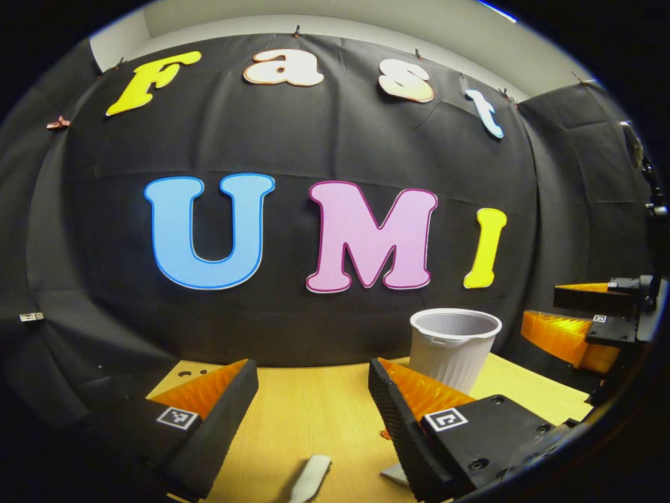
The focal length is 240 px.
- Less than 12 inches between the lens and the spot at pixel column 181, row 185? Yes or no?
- no
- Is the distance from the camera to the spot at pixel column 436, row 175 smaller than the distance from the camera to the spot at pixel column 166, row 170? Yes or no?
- no
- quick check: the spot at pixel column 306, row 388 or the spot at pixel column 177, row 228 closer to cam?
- the spot at pixel column 177, row 228
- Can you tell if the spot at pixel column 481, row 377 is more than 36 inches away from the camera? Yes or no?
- no
